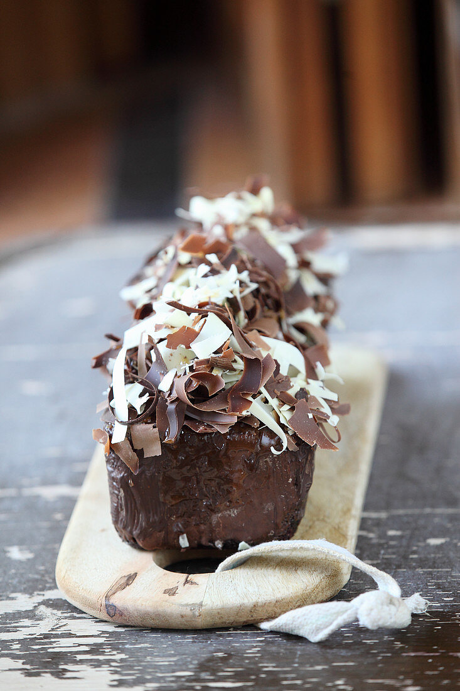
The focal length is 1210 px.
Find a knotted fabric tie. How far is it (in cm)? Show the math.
Location: (334, 612)
Opposite edges: (224, 560), (421, 612)
Span in the image = √((421 − 224)² + (612 − 560)²) = 204 px
Physical span ≈ 8.6 cm
Depth = focal length × physical span ÷ span in the image = 1210 × 8.6 ÷ 204 = 51.0 cm
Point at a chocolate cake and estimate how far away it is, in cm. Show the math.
Location: (220, 379)
Opposite edges: (184, 547), (262, 182)
Span in the image = √((262 − 184)² + (547 − 182)²) = 373 px
Physical span ≈ 17.4 cm
Depth = focal length × physical span ÷ span in the image = 1210 × 17.4 ÷ 373 = 56.4 cm
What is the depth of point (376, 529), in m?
0.612
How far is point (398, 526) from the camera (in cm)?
61.4
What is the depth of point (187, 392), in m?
0.548
